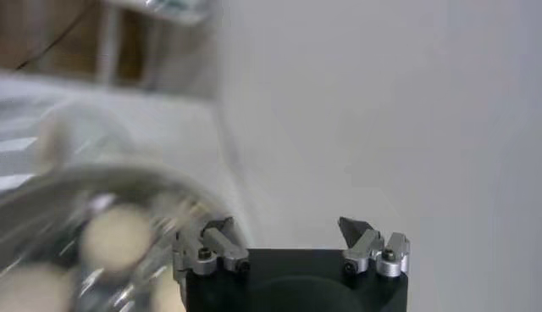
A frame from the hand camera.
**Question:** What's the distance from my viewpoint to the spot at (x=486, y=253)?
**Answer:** Approximately 286 millimetres.

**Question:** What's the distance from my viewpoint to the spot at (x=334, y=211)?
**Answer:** Approximately 484 millimetres.

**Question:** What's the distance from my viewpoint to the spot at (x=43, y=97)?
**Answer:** Approximately 547 millimetres.

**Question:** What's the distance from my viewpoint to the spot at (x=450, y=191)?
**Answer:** Approximately 318 millimetres.

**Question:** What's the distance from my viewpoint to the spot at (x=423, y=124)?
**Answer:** Approximately 348 millimetres.

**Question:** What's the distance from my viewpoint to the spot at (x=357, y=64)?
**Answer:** Approximately 445 millimetres.

